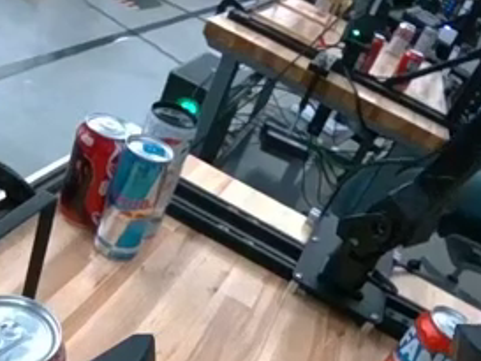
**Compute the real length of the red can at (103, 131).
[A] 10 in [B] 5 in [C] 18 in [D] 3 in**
[B] 5 in

